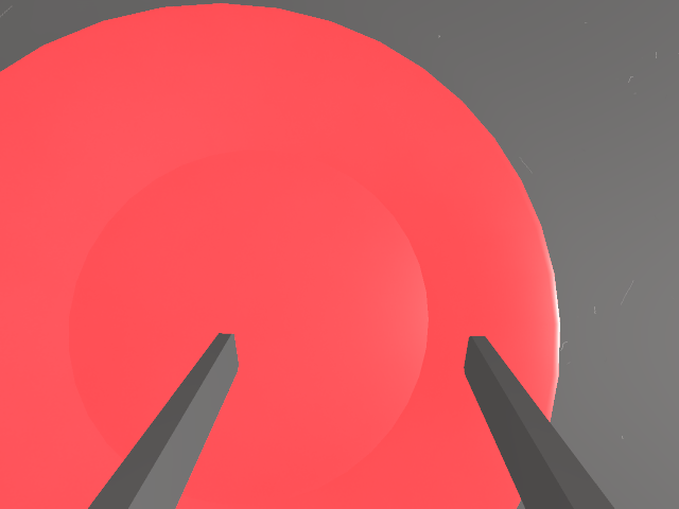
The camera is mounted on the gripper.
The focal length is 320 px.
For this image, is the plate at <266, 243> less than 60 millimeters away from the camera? no
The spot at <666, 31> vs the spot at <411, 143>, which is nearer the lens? That's the spot at <411, 143>.
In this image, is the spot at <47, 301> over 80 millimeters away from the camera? yes
